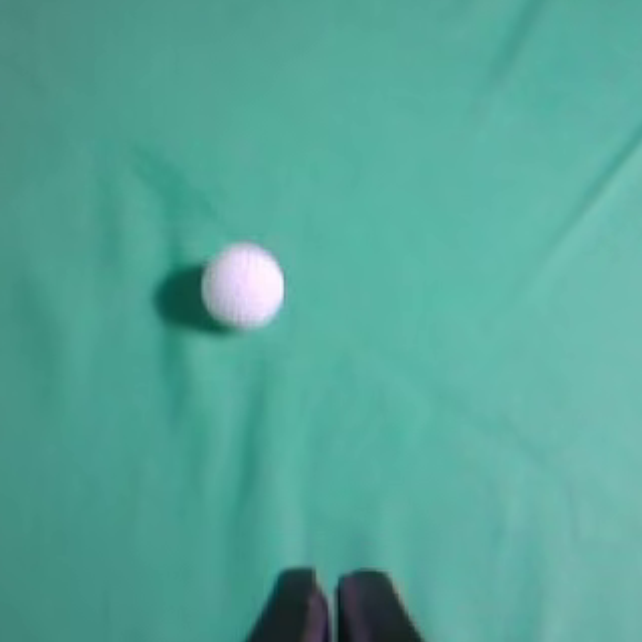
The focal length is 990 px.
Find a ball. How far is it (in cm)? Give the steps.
Position in the image: (240, 278)
Edges: (242, 244), (242, 329)
Size in the image = 329 - 244 = 85 px
Actual size ≈ 4.2 cm
Depth = focal length × actual size / size in the image = 990 × 4.2 / 85 = 48.9 cm
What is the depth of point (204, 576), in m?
0.46
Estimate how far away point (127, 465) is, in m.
0.48
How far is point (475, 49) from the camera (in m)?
0.57
